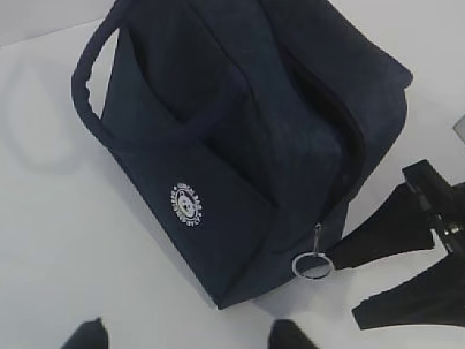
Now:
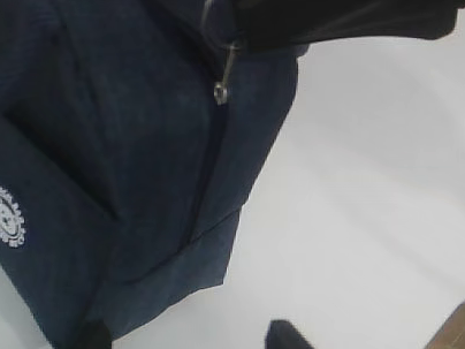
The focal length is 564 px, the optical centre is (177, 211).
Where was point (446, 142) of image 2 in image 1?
out of view
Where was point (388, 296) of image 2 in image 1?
out of view
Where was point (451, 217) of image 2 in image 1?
out of view
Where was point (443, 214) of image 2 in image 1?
out of view
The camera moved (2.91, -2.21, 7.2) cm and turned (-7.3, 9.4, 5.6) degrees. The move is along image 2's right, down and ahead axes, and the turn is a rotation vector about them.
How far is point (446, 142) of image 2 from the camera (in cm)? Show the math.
Match in image 1: out of view, so can't triangulate
Estimated depth: about 49.9 cm
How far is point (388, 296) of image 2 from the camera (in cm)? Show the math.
Match in image 1: out of view, so can't triangulate
Estimated depth: about 41.4 cm
